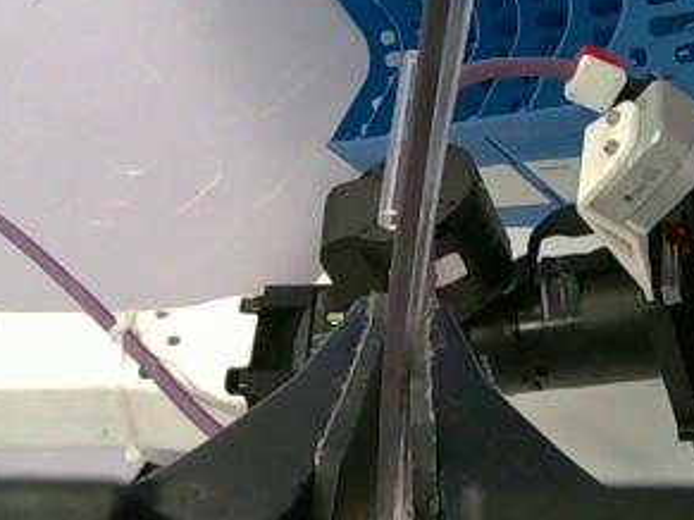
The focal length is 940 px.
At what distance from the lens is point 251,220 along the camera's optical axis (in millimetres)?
966

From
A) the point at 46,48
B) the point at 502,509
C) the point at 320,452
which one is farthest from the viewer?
the point at 46,48

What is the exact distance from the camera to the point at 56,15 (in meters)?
0.841

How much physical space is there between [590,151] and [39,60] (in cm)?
64.4

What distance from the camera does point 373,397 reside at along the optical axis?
0.367 ft

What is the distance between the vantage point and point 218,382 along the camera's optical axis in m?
0.414

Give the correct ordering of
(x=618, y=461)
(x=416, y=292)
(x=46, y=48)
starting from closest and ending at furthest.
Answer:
(x=416, y=292) < (x=618, y=461) < (x=46, y=48)

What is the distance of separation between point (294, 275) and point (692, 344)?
2.230 ft

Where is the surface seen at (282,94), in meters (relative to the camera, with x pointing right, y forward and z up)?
(-0.062, 0.932, 0.165)

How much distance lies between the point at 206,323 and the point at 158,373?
32 mm

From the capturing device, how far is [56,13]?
2.758ft

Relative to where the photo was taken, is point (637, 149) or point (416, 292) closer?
point (416, 292)

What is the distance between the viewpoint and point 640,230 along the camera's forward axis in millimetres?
329

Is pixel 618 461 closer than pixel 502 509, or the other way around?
pixel 502 509

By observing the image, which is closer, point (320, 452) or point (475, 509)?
point (475, 509)

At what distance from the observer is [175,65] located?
0.889 meters

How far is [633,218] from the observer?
0.326 metres

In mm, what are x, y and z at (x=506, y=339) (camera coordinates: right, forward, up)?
(66, 378, -32)

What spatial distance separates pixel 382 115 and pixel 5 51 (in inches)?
13.13

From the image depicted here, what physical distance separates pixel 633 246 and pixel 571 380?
0.076 meters

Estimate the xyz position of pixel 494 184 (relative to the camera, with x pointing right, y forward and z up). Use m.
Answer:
(0.116, 0.718, 0.059)

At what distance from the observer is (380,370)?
0.122 meters

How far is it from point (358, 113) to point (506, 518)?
0.805 meters
